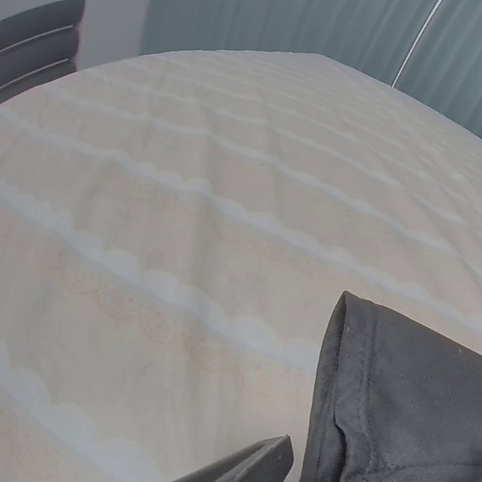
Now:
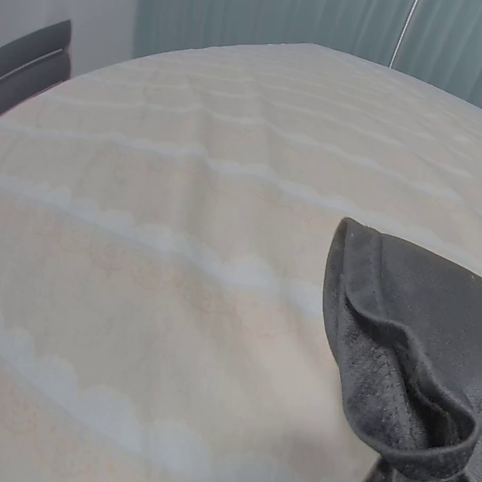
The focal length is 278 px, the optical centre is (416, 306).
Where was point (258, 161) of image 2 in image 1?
[261, 204]
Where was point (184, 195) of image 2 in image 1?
[190, 240]
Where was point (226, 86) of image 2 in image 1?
[231, 104]
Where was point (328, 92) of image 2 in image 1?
[332, 118]
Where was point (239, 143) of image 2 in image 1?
[243, 180]
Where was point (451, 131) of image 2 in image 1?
[448, 166]
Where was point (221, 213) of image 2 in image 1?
[226, 265]
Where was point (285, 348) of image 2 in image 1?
[289, 410]
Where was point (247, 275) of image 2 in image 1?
[253, 335]
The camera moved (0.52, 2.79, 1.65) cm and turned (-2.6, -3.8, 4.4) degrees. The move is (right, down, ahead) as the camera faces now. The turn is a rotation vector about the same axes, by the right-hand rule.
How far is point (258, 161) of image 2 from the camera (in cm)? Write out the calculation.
Same point in image 1: (261, 204)
Lens distortion: too large to triangulate
Estimated depth ≈ 16.4 cm
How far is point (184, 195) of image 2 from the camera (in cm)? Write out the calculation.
Same point in image 1: (190, 240)
Lens distortion: too large to triangulate
Estimated depth ≈ 12.1 cm
